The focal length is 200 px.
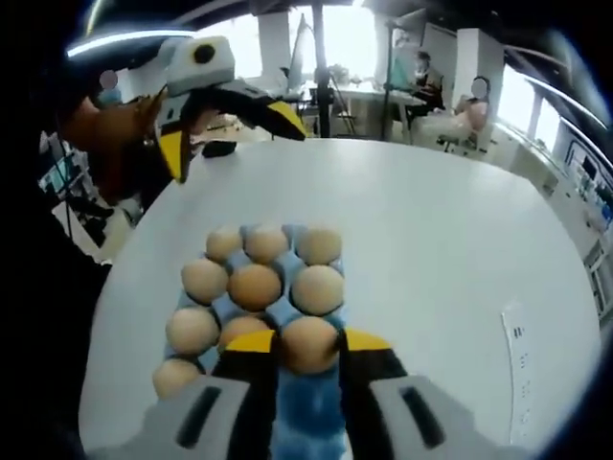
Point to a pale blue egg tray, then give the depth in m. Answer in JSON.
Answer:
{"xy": [287, 311], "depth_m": 0.141}

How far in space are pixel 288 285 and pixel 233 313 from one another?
52 millimetres

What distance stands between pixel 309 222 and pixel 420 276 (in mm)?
150

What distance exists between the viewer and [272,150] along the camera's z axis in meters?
0.43

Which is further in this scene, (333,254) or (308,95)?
(308,95)

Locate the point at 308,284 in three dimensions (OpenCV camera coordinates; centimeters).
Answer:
(0.0, 3.5, 14.7)

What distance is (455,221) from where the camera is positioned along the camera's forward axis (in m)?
0.25

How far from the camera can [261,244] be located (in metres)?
0.17

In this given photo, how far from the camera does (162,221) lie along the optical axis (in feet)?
0.92

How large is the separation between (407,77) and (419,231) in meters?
1.57

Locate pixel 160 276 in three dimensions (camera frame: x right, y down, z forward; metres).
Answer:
(-0.190, 0.051, 0.202)

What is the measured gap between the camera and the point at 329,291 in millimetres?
141

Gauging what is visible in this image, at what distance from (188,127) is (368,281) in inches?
9.15

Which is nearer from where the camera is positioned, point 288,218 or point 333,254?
point 333,254

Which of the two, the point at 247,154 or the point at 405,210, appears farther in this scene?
the point at 247,154

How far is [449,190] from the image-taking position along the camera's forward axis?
0.31m

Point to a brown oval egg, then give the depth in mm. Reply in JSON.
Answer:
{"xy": [308, 343], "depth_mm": 102}

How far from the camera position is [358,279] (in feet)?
0.65

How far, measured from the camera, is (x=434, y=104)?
1527 millimetres
